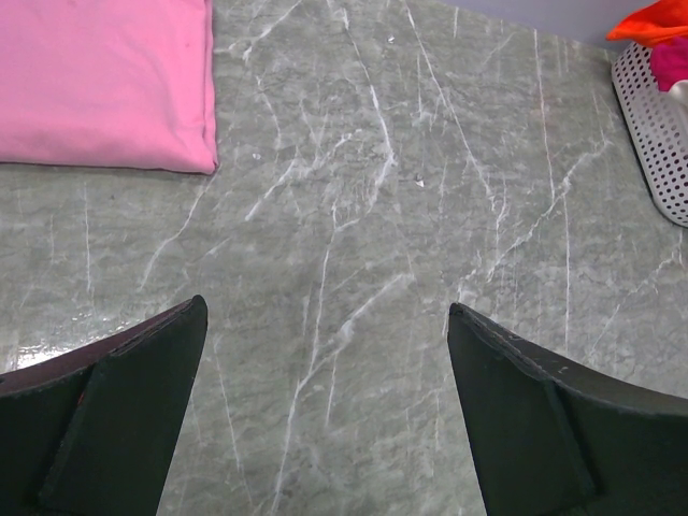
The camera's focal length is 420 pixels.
Seen from the camera, of the spot at (x=334, y=253) and the spot at (x=175, y=321) the further one is the spot at (x=334, y=253).
Seen from the camera, the spot at (x=544, y=37) lies at a depth of 64.8cm.
The image puts the spot at (x=369, y=421) at a depth of 35.1cm.
From the camera's viewpoint, the farther of the spot at (x=398, y=269) and the spot at (x=514, y=220) is the spot at (x=514, y=220).
The distance between the lens and the spot at (x=483, y=385) is 11.2cm.
Going straight from the spot at (x=483, y=385) to the spot at (x=398, y=269) covers 29.9cm.
In the real scene, the spot at (x=175, y=321) and the spot at (x=369, y=421) are separated by 26.6cm, point to point.
The distance of the spot at (x=334, y=253) from the spot at (x=544, y=37) is about 53.6cm.
